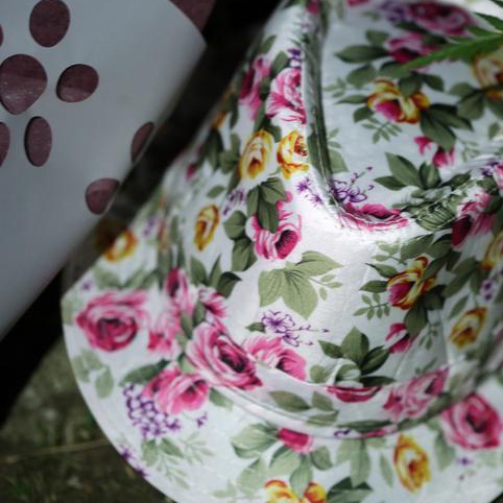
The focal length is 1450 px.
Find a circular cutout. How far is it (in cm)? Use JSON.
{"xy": [39, 141], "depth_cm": 64.9}
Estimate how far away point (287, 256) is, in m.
0.644
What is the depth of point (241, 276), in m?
0.663
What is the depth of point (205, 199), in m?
0.700
